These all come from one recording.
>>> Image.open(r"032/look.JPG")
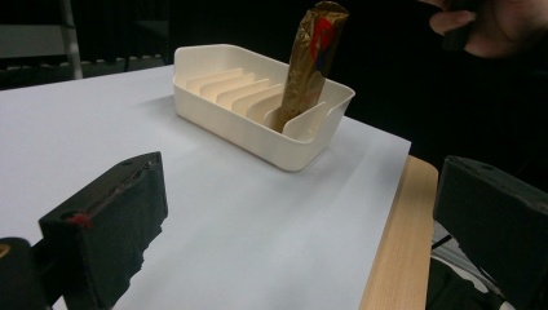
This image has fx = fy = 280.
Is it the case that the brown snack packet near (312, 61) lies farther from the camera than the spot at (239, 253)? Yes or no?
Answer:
yes
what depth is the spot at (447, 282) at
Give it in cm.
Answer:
32.4 centimeters
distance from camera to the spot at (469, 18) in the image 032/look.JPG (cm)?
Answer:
29.2 centimeters
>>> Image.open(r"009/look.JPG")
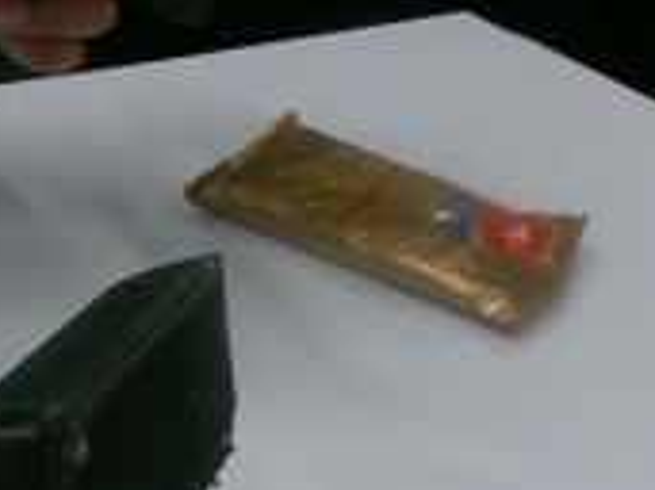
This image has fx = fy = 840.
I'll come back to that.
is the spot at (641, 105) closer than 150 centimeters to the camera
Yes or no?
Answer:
yes
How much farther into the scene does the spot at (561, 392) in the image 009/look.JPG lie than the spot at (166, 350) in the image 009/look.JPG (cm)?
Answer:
26.3 centimeters
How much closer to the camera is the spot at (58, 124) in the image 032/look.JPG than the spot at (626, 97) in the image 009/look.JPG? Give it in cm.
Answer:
28.5 centimeters
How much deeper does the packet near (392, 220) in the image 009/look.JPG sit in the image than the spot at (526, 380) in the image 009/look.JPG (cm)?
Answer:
6.8 centimeters
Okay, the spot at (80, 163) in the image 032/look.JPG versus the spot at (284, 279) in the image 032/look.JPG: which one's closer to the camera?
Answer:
the spot at (284, 279) in the image 032/look.JPG
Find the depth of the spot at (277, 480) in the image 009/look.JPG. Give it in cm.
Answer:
31.0 centimeters
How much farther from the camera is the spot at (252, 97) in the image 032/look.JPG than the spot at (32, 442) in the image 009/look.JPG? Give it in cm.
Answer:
31.6 centimeters
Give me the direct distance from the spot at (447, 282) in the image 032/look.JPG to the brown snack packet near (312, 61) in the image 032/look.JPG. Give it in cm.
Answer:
30.2 centimeters
